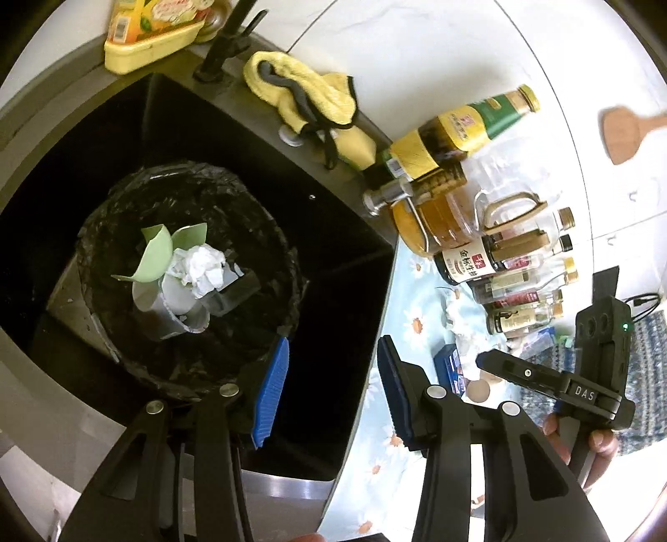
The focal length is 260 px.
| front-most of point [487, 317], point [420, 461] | point [420, 461] |
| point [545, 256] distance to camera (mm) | 363 |
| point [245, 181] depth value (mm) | 303 |
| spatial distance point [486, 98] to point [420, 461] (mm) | 495 |
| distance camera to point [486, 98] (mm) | 219 |
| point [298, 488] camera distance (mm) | 178 |
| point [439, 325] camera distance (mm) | 384 |
